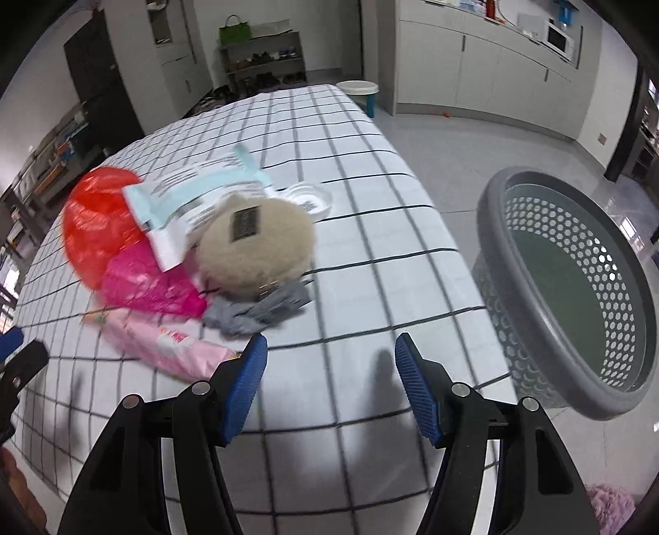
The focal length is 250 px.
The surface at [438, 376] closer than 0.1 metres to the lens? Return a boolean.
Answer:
True
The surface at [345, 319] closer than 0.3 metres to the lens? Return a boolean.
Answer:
True
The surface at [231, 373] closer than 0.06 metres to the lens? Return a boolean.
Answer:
False
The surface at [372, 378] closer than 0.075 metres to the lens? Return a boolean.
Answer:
False
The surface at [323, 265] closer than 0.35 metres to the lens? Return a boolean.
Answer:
True
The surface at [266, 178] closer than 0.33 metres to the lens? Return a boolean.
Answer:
True
